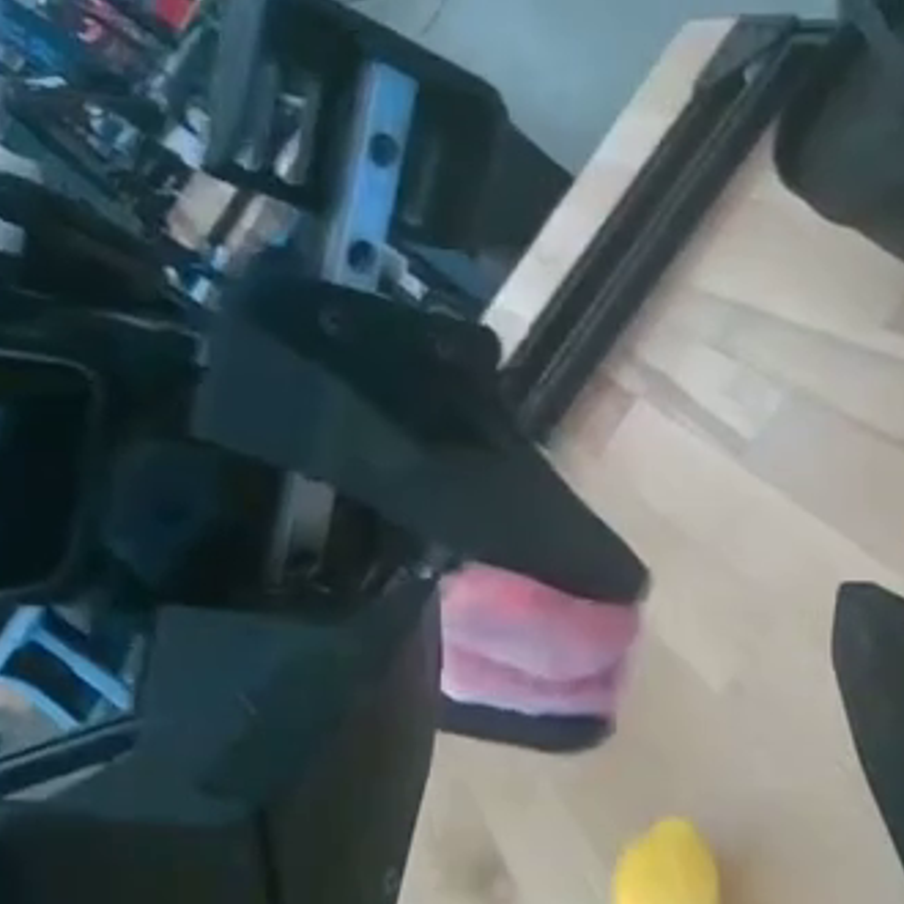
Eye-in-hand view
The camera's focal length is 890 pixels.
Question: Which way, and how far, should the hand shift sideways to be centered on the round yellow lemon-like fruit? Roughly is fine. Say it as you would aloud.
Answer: Right: one inch.

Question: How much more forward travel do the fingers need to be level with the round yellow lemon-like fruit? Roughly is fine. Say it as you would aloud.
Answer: Seven inches.

